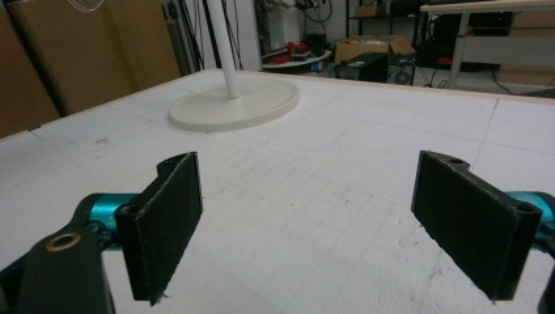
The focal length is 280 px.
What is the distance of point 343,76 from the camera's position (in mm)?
1788

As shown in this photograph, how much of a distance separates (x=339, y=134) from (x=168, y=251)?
27.6 cm

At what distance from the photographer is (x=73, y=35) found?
4.921 ft

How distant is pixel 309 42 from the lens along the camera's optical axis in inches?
125.06

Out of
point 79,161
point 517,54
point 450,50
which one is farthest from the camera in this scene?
point 450,50

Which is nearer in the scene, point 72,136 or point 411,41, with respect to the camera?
point 72,136

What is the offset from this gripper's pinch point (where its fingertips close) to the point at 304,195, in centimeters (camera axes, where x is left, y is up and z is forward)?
(-1.5, -2.4, 12.8)

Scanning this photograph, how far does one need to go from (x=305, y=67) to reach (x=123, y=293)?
9.868 ft

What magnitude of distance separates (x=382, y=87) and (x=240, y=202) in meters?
0.324

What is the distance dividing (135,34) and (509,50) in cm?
218.9

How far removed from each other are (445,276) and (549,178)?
141 millimetres

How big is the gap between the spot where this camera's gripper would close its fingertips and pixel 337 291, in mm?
88

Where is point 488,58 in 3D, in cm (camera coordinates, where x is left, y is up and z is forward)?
(-124.6, 58.4, 165.0)

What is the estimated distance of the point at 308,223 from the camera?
0.694 feet

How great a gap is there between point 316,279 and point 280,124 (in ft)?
0.761

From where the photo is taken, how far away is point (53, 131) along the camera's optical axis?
455 mm

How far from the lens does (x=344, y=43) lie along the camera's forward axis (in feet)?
8.205

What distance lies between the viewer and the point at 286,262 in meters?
0.184

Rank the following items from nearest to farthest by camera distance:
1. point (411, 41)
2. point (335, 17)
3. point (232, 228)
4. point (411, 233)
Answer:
point (411, 233) → point (232, 228) → point (411, 41) → point (335, 17)

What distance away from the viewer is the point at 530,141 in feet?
0.876

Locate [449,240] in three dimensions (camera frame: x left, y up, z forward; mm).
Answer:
(-52, -25, 85)

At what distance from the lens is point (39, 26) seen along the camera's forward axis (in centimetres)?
139.2

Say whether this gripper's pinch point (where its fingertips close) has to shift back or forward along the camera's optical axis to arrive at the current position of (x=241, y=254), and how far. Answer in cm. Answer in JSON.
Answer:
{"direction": "forward", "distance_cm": 8.2}

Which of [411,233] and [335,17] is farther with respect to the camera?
[335,17]

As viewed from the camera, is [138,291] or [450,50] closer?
[138,291]

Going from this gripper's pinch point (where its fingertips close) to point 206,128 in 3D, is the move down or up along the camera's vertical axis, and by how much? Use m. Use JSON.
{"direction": "up", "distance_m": 0.047}

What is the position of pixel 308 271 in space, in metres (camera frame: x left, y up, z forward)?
(-0.020, -0.070, 0.175)
